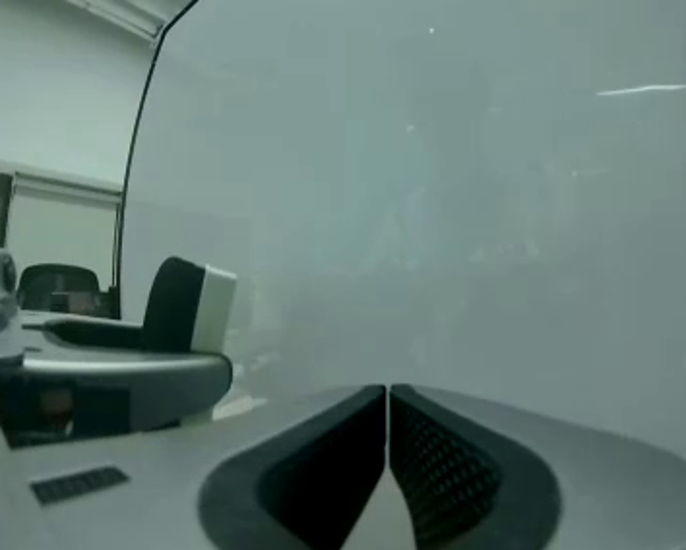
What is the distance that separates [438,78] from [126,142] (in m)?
2.256

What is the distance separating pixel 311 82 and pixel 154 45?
2.205 metres

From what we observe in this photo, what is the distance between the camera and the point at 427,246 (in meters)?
0.164

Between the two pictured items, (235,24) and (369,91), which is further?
(235,24)

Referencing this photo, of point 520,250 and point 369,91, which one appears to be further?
point 369,91

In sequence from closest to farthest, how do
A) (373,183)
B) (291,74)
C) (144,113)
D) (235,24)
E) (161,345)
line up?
(161,345)
(373,183)
(291,74)
(235,24)
(144,113)

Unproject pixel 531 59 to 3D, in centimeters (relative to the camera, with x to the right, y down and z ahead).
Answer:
(11.0, -12.7, 12.4)

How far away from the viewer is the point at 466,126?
149 mm

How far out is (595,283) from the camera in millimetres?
114

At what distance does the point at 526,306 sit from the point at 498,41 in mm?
165

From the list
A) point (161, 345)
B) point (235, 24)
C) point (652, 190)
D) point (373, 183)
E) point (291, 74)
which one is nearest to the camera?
point (652, 190)

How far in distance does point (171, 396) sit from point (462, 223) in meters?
0.168

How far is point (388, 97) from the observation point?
0.583 ft

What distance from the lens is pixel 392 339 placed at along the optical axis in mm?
176

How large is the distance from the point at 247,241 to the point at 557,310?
0.235 meters

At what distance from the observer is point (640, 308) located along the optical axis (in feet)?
0.332

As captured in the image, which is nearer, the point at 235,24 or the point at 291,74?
the point at 291,74

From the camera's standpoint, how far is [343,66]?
0.654 feet

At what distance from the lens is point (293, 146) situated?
22.5cm

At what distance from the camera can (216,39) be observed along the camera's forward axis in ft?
1.069

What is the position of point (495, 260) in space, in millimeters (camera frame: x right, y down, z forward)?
(80, -7, 142)

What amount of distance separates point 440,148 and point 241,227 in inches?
7.24

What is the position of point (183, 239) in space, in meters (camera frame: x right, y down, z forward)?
(-0.185, -0.038, 0.321)
